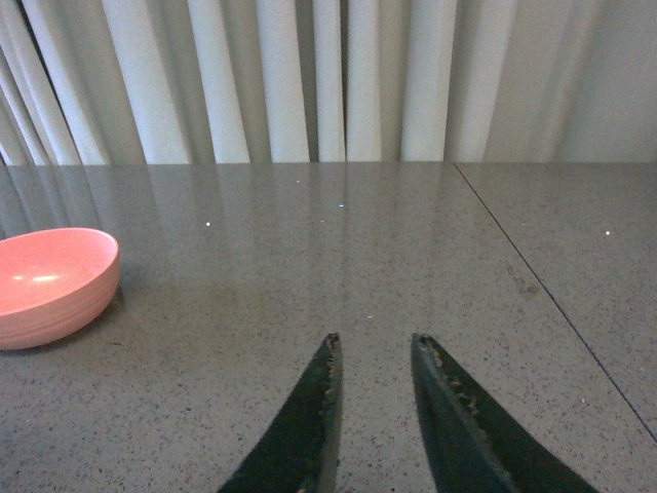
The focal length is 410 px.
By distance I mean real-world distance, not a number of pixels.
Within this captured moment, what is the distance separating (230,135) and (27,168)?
361 millimetres

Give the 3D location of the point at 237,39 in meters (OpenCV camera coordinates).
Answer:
(-0.141, -0.326, 0.625)

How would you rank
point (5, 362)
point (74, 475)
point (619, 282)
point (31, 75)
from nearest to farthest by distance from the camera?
point (74, 475), point (5, 362), point (619, 282), point (31, 75)

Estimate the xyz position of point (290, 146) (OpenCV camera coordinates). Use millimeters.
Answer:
(-66, -180, 698)

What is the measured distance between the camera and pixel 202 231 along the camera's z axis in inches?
19.46

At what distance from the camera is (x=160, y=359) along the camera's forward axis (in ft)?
1.014

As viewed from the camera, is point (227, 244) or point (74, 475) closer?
point (74, 475)

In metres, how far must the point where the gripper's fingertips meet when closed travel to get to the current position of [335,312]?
0.258

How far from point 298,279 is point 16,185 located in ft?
1.756

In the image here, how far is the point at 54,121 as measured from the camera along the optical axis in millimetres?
672

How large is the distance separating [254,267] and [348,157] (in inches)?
14.23

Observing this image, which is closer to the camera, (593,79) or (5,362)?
(5,362)

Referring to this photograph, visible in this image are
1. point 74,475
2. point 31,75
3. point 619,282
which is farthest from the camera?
point 31,75

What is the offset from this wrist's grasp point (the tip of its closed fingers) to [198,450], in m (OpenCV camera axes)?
(-0.086, 0.097, 0.143)

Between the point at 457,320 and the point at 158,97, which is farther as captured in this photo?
the point at 158,97

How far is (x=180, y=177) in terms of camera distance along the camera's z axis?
0.653 meters

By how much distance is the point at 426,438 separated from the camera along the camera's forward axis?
83 mm

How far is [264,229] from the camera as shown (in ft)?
1.630

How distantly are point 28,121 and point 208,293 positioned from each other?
21.82 inches

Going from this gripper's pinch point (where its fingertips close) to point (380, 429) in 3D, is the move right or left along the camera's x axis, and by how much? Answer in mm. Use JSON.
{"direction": "right", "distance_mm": 24}

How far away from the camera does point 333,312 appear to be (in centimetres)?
35.6

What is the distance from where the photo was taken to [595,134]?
706 mm

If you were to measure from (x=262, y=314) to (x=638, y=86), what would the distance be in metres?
0.718

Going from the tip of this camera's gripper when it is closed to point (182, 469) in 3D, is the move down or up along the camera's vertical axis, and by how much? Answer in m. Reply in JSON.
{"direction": "down", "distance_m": 0.103}

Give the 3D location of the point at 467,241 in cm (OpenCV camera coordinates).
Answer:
(15.7, -1.1, 46.4)

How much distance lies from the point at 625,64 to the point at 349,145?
1.500ft

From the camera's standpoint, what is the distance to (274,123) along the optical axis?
0.681 m
